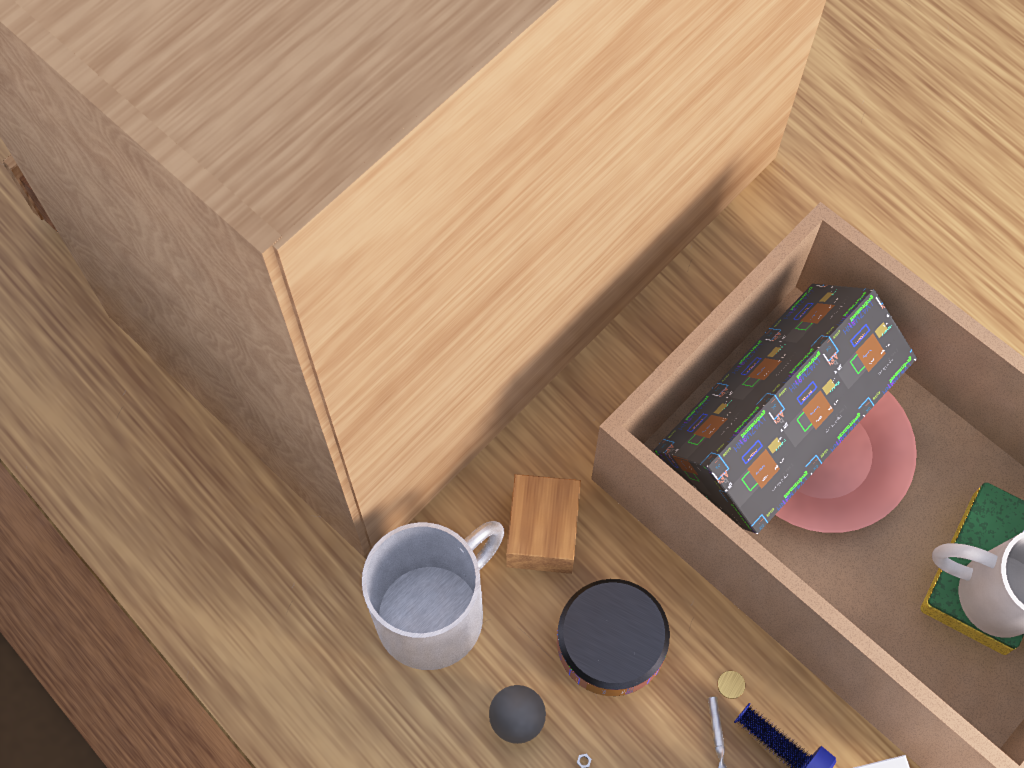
Which has the lower depth value, the can at (x=612, y=637) or the spot at (x=91, y=190)?

That would be the spot at (x=91, y=190).

What distance separates the spot at (x=724, y=529) from the camera? Roughly is fine.

Depth: 1030 mm.

Identify the one closer to the camera: the spot at (x=37, y=76) or the ball at (x=517, y=714).

The spot at (x=37, y=76), I think.

how about the coin at (x=731, y=684), is it farther than 820 mm from the camera
True or false?

true

Distance, the spot at (x=757, y=601) to the spot at (x=93, y=270)? Roughly is fine.

563 mm

